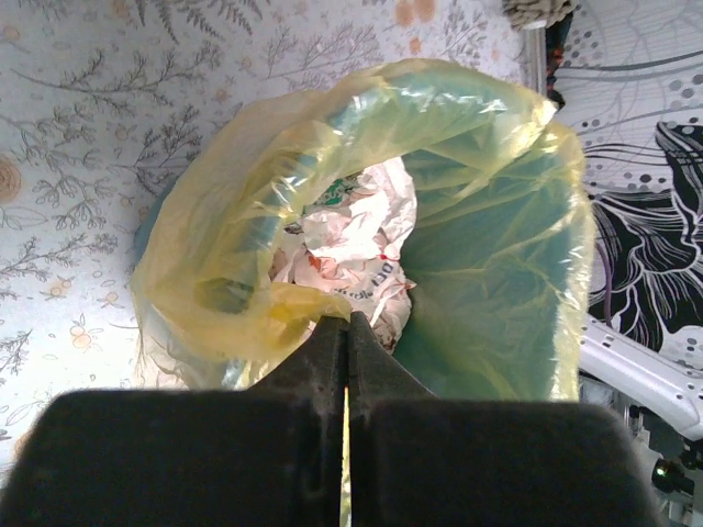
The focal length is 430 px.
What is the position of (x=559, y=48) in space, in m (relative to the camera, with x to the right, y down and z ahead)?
(0.348, -0.369, 0.703)

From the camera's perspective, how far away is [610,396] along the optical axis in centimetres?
114.2

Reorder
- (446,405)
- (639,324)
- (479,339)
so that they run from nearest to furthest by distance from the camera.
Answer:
(446,405) < (479,339) < (639,324)

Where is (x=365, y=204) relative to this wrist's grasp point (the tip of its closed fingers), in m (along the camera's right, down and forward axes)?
(0.010, -0.053, 0.096)

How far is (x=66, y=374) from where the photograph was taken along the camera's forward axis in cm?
34.8

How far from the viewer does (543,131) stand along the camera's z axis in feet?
0.74

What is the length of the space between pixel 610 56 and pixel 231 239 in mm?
794

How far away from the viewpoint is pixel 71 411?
0.03 metres

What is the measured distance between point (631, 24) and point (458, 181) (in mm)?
631

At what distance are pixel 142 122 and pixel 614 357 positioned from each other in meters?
0.62

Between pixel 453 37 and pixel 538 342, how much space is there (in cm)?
48.9

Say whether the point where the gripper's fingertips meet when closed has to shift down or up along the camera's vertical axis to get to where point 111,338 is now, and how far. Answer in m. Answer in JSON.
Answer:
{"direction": "down", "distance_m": 0.044}

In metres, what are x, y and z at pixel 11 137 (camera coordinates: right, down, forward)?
(-0.241, -0.094, 0.299)

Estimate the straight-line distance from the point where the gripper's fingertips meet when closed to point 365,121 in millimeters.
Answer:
72

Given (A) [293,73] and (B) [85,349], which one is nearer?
(B) [85,349]

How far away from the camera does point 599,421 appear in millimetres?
34

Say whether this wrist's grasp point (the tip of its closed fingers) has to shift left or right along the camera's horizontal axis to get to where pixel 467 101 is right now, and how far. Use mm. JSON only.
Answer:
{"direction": "right", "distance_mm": 52}

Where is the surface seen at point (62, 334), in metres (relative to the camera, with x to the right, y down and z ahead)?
(-0.235, 0.052, 0.342)

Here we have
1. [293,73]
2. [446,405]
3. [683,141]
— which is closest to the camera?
[446,405]

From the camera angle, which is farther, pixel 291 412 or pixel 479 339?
pixel 479 339

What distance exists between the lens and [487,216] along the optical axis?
26.6cm

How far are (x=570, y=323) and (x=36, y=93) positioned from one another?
381mm

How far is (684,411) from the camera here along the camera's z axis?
55.5 centimetres

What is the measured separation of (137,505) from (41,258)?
0.37 meters

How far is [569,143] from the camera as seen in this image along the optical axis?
0.754 ft

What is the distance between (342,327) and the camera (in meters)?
0.12

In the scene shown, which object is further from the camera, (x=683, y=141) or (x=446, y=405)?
(x=683, y=141)
